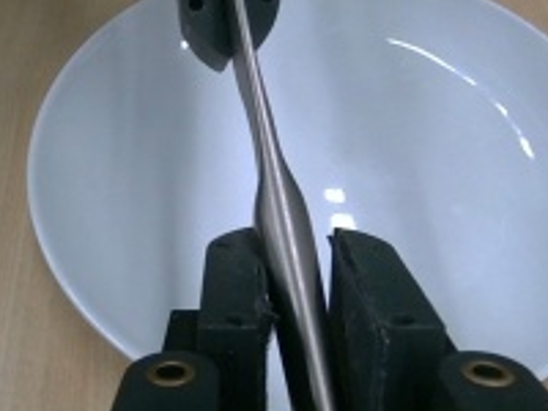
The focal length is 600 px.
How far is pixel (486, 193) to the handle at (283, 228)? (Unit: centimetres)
Approximately 13.9 cm
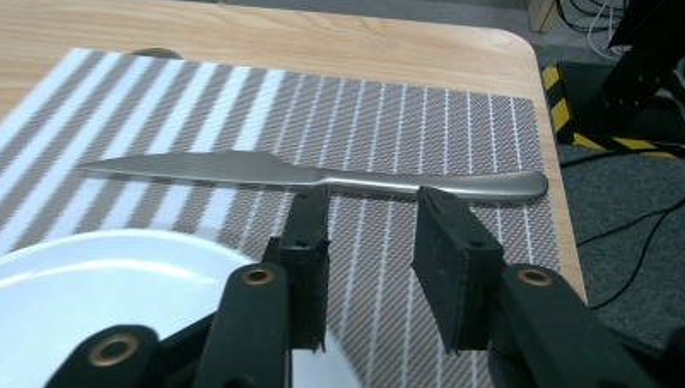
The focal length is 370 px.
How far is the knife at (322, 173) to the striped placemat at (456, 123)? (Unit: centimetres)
Approximately 8.3 cm
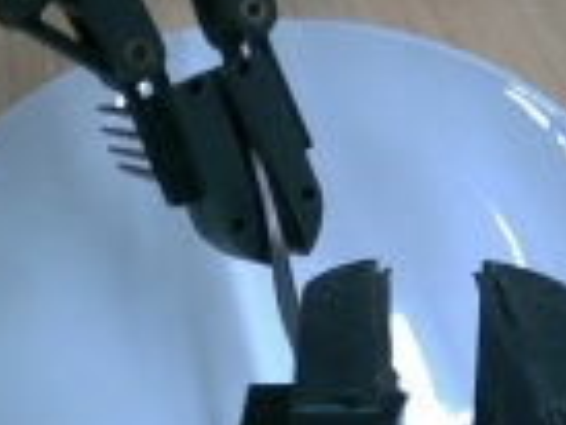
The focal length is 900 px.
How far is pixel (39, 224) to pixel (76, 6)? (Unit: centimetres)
Approximately 11.1 cm
